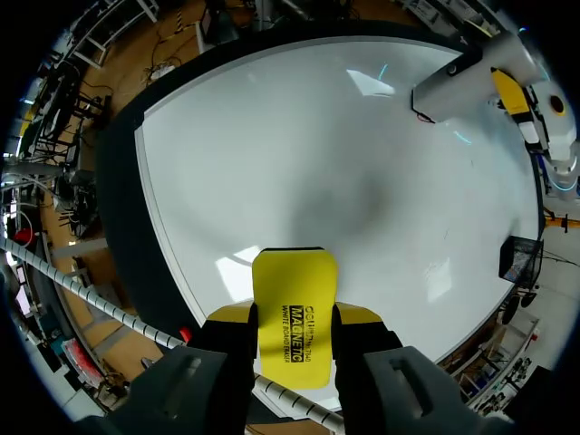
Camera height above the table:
0.19 meters
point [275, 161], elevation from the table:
0.00 meters
